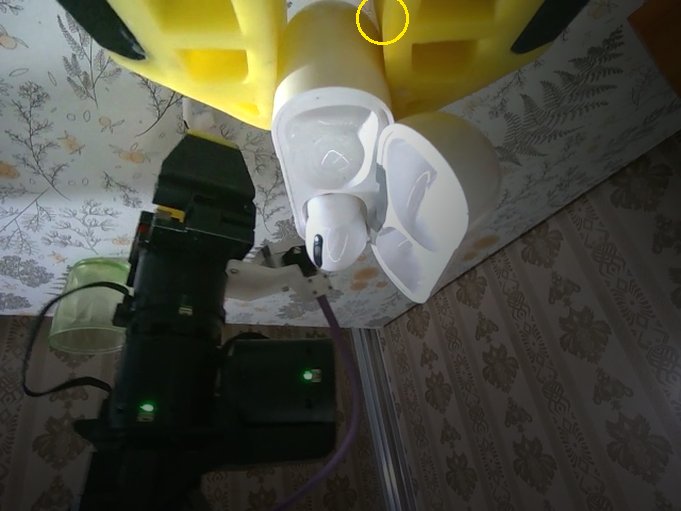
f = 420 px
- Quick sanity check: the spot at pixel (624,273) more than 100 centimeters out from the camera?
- no
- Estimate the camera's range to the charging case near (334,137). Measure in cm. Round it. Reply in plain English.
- Approximately 8 centimeters.
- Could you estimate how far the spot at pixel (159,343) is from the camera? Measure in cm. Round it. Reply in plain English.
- The camera is 23 centimeters from the spot at pixel (159,343).
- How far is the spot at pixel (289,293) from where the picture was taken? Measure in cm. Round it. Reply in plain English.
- I'd estimate 65 centimeters.
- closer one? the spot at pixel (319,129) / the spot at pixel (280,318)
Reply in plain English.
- Going with the spot at pixel (319,129).
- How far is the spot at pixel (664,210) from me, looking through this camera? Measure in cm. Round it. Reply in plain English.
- The camera is 47 centimeters from the spot at pixel (664,210).
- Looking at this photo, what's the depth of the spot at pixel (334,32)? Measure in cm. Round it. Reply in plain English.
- About 7 centimeters from the camera.
